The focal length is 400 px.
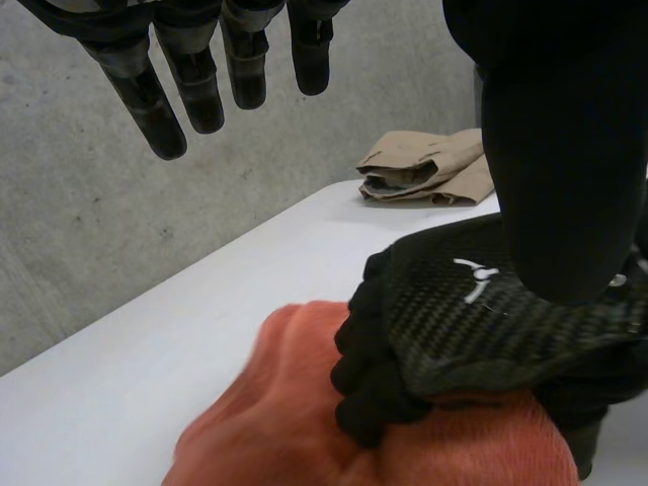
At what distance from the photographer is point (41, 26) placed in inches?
21.89

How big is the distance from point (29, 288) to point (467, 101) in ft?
4.939

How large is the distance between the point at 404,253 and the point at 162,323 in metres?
0.427

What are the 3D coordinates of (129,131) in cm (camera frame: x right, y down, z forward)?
(-32.0, -18.8, 64.5)

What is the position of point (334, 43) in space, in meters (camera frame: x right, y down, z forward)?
(0.024, -0.507, 0.985)

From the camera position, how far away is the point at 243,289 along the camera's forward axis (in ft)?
1.760

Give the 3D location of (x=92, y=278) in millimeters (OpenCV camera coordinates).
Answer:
(-361, 51, 613)

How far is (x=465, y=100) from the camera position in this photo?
4.969 ft

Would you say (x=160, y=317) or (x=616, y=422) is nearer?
(x=616, y=422)

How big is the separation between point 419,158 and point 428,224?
11.6 cm

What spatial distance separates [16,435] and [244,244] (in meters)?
0.427

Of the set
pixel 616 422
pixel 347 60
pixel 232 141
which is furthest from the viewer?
pixel 347 60

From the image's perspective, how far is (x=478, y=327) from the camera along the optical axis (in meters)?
0.144

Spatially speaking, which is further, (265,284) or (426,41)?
(426,41)

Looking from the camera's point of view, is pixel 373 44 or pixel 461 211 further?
pixel 373 44

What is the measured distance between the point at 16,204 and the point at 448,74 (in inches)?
52.72

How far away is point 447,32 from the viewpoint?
1.392 m

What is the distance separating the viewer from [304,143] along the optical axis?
3.036 ft

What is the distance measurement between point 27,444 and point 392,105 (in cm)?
111.0

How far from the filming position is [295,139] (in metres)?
0.904

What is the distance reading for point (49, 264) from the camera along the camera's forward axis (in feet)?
1.873

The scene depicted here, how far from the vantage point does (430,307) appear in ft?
0.513

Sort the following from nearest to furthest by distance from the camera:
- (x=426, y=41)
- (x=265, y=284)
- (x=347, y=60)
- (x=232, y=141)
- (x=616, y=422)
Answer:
(x=616, y=422) < (x=265, y=284) < (x=232, y=141) < (x=347, y=60) < (x=426, y=41)
